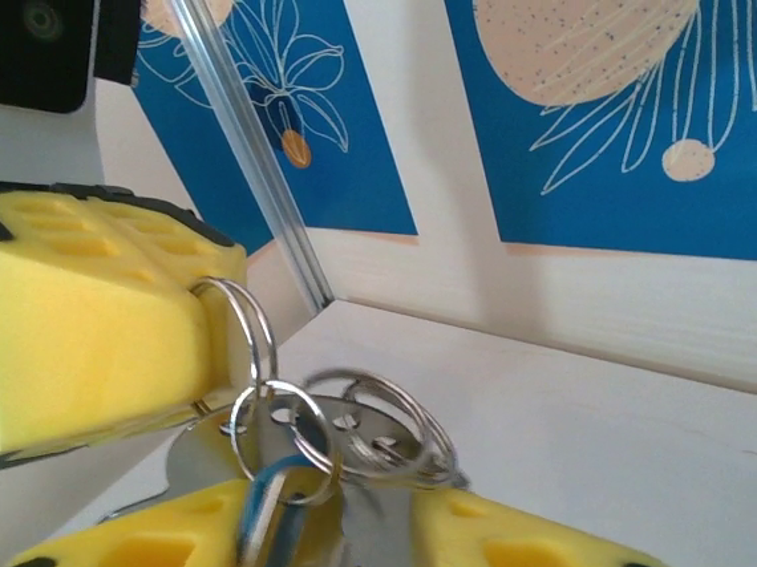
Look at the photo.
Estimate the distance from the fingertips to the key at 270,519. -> It measures 2.0 centimeters.
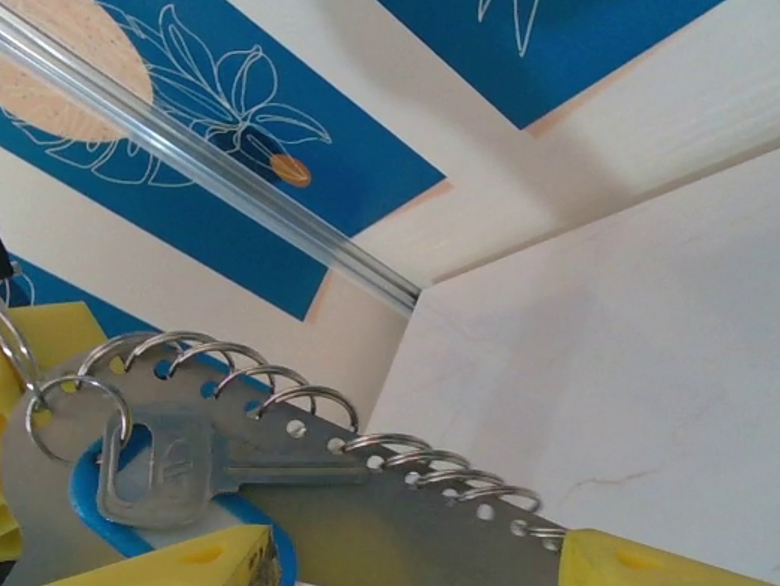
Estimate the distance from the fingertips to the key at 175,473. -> It measures 5.2 centimeters.
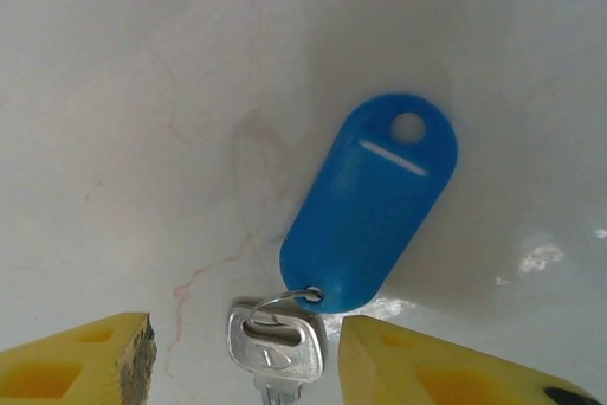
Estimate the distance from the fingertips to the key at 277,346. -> It measures 2.2 centimeters.
